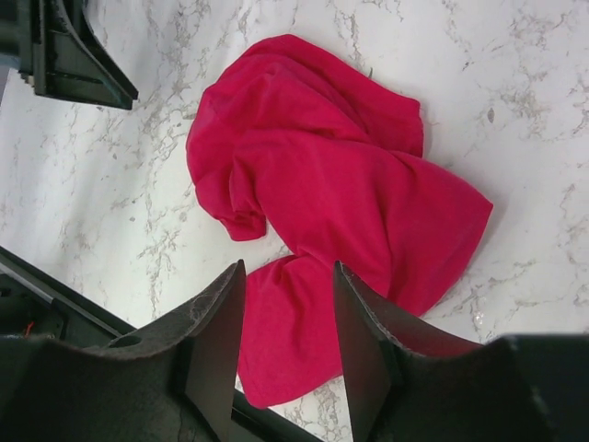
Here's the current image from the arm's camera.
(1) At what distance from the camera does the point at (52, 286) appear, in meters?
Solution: About 0.58 meters.
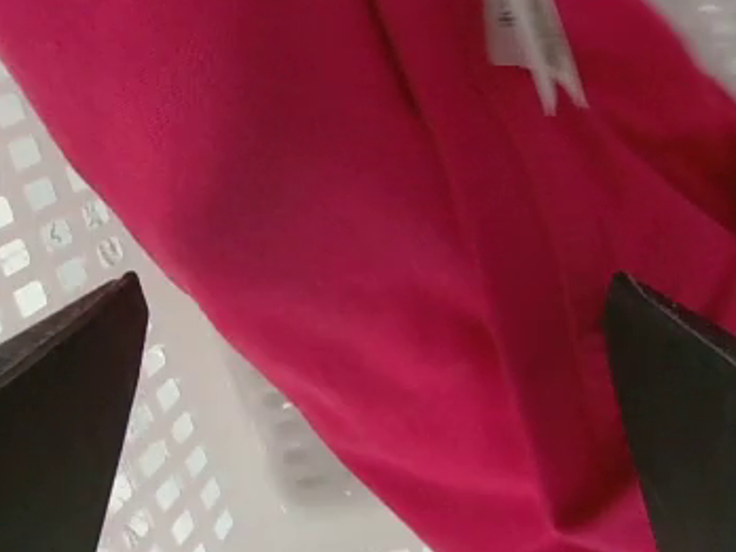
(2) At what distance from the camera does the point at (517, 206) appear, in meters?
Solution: About 0.14 meters.
